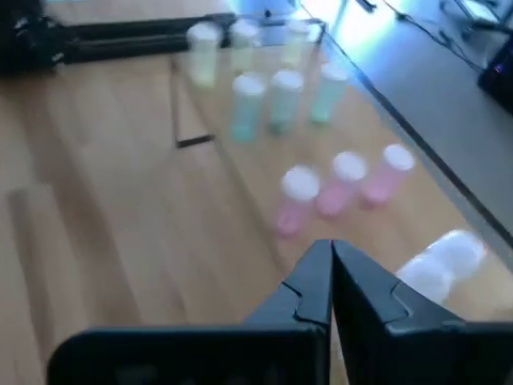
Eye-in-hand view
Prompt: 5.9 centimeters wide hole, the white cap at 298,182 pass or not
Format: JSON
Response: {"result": true}

